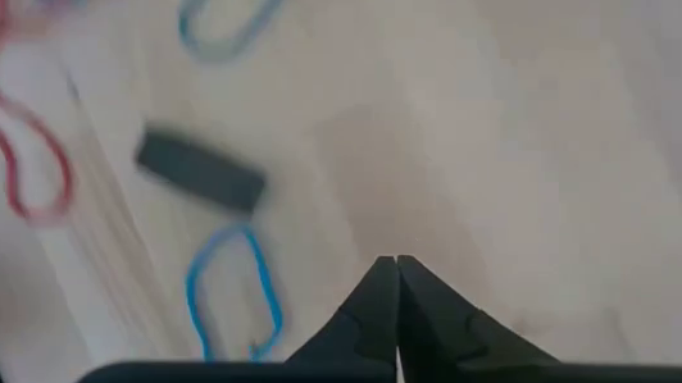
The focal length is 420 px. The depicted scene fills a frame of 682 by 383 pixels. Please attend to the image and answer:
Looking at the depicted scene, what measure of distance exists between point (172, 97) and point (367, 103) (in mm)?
90

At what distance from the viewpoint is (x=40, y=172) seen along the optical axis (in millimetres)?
198

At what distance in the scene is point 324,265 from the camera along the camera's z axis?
18.8 cm

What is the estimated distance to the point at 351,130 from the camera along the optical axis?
188 millimetres

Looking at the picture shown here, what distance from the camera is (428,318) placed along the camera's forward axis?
0.07 m

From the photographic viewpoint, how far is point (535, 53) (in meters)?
0.18

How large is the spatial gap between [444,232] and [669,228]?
100 mm

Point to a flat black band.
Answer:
(199, 171)

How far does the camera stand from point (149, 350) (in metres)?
0.19

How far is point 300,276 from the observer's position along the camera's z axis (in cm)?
18.9

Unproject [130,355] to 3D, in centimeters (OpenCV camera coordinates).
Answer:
(-9.9, 7.7, 19.4)

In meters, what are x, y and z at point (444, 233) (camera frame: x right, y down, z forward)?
(0.046, 0.019, 0.185)

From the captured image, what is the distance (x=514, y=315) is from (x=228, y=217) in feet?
0.45

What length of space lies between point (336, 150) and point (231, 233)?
0.201 ft

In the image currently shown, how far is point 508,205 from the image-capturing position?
18.3 centimetres
